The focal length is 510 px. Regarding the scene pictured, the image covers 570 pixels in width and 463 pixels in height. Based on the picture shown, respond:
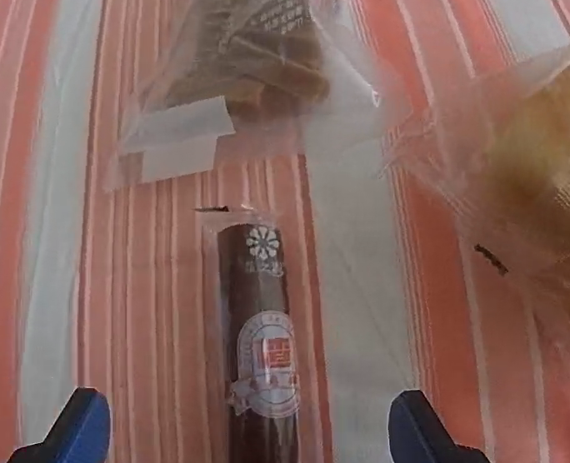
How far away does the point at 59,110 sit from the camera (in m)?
0.20

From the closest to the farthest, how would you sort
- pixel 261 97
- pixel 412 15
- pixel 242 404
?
pixel 242 404
pixel 261 97
pixel 412 15

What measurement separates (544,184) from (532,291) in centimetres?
4.6

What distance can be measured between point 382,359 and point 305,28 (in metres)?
0.10

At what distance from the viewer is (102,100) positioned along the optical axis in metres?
0.20

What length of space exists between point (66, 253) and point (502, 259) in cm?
15.0

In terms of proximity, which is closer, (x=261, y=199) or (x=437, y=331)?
(x=437, y=331)

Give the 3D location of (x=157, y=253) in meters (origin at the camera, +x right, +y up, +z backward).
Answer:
(-0.043, -0.007, -0.170)

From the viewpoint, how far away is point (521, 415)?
0.429 feet

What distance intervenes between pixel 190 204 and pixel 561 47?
0.15 m

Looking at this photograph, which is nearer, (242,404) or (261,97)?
(242,404)

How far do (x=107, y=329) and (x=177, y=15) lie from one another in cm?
13.4

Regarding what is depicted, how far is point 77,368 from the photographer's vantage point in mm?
163

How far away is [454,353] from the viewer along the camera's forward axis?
141mm

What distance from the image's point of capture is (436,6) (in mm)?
181

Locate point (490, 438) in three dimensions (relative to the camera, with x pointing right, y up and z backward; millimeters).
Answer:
(60, -58, -131)

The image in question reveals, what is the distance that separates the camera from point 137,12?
212mm

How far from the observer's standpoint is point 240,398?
13.3 cm

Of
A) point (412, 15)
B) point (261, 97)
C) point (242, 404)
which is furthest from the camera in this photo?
point (412, 15)

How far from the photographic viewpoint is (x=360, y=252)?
156 mm

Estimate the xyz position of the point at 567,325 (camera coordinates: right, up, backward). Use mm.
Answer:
(85, -27, -136)

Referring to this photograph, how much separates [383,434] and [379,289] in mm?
43
